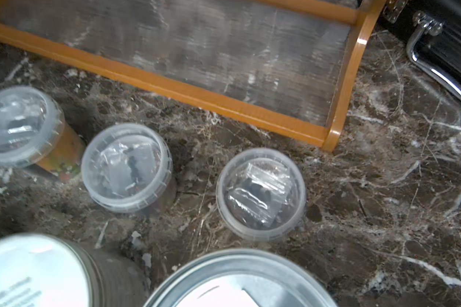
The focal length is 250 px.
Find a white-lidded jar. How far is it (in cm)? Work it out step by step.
Position in the image: (126, 164)
Endpoints: (119, 124), (134, 213)
Size in pixels = sqrt((134 - 119)**2 + (213 - 124)**2) = 90 px
Actual size ~ 7.0 cm
Distance from the camera = focal length * actual size / size in pixels = 250 * 7.0 / 90 = 19.4 cm
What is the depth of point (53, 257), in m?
0.135
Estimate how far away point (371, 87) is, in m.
0.296
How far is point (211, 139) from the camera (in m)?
0.275
